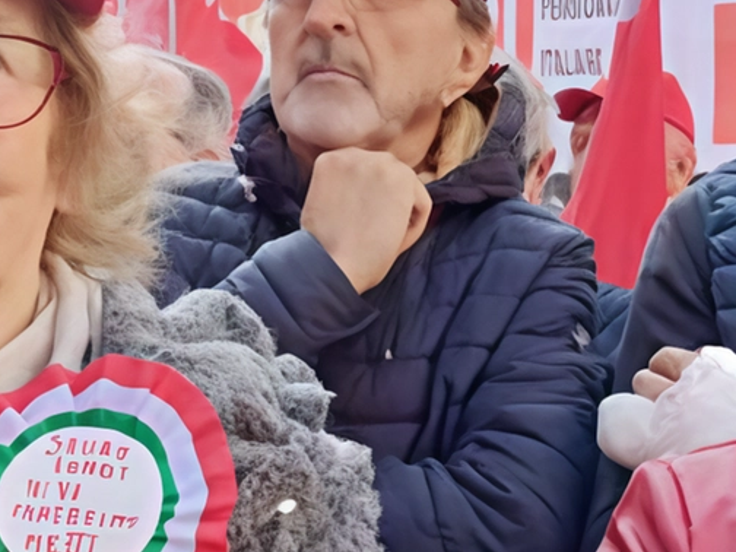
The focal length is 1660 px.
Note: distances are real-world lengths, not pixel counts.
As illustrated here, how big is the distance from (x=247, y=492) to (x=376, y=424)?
67 cm

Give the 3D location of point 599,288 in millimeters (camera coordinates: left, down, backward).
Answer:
(-427, 23, -3064)

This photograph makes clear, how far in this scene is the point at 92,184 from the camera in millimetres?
1978

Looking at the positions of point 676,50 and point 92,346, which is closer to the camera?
point 92,346

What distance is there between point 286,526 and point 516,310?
2.62 feet

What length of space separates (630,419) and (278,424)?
64 centimetres

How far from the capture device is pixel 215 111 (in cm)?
419

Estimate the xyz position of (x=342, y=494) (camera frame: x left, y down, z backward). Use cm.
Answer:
(3, 23, -179)

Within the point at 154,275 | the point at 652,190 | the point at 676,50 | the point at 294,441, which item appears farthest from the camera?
the point at 676,50

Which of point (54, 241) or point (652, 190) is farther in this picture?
point (652, 190)

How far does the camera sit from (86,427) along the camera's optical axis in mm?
1734

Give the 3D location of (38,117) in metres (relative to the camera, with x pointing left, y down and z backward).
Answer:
(0.37, -0.18, -1.84)

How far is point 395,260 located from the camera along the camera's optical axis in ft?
8.09

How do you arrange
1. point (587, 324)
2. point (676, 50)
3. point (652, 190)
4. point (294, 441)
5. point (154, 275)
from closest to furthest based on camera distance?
1. point (294, 441)
2. point (154, 275)
3. point (587, 324)
4. point (652, 190)
5. point (676, 50)

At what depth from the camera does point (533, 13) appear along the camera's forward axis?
25.7 ft

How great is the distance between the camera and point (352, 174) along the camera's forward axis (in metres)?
2.47

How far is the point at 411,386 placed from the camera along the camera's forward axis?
93.8 inches

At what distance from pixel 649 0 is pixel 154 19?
2444 millimetres

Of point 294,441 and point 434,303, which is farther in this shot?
point 434,303

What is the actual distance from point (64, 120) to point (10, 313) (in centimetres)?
24

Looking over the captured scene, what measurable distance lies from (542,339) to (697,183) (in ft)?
1.57

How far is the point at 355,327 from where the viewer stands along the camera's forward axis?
7.52 ft

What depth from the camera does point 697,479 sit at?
189cm
